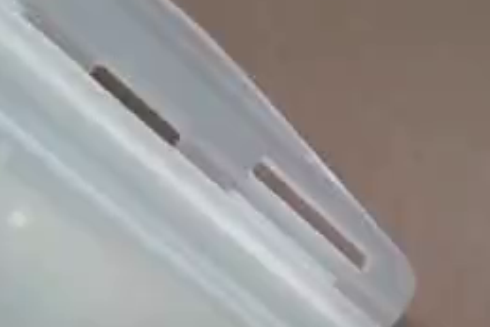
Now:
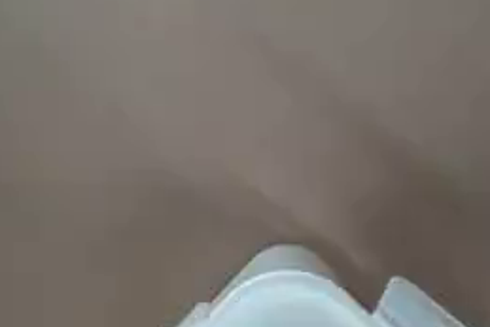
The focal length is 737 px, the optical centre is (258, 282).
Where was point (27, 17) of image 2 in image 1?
out of view
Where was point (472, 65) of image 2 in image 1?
out of view
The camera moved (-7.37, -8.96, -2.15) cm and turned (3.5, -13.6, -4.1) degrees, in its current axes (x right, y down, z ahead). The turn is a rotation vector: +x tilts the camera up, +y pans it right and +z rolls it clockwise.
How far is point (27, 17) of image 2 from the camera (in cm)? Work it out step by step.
Same point in image 1: out of view, so can't triangulate
Depth by eye ≈ 27.2 cm
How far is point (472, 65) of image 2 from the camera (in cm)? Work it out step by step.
Same point in image 1: out of view, so can't triangulate
Depth by eye ≈ 26.9 cm
